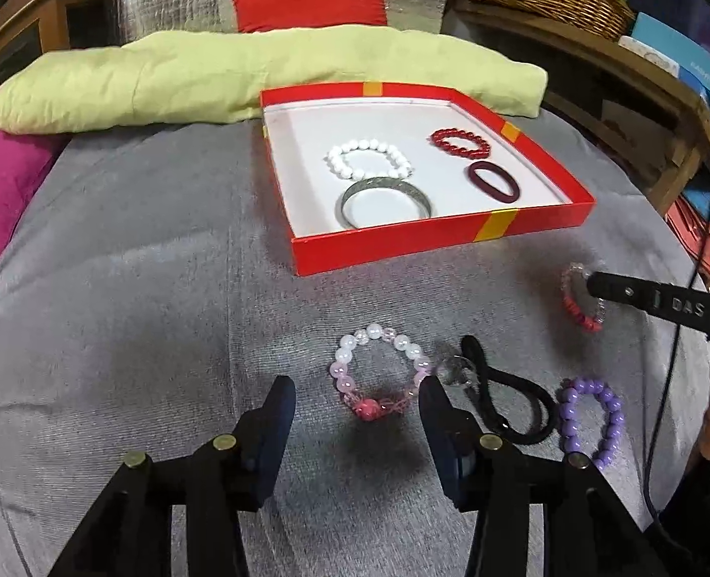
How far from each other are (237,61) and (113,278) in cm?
27.9

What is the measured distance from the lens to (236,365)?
0.14 metres

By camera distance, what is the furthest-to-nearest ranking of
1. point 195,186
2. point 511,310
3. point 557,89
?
1. point 557,89
2. point 195,186
3. point 511,310

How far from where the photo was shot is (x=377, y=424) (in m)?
0.13

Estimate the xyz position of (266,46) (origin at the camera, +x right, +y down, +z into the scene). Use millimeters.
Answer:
(-107, -299, 283)

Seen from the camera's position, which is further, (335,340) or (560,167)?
(560,167)

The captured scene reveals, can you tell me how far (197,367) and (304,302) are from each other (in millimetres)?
66

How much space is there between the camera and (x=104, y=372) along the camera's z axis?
0.12m

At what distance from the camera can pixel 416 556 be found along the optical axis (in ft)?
0.30

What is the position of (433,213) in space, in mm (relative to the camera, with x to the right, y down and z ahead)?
(56, -54, 211)

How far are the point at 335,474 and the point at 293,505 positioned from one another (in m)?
0.02

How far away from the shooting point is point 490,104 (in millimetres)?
393

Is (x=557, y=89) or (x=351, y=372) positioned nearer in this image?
(x=351, y=372)

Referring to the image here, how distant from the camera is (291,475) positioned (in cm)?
11.0

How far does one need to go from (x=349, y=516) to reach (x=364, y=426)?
4.1cm

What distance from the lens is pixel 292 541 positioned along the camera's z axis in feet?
0.30

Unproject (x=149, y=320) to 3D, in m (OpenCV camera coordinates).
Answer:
(-0.118, 0.017, 0.149)

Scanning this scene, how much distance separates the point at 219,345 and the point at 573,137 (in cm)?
62.8

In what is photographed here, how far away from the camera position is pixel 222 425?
120 mm

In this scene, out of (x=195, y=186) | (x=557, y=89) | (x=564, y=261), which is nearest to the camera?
(x=564, y=261)

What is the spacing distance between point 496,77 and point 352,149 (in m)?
0.32

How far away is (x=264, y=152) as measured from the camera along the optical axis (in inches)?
10.51
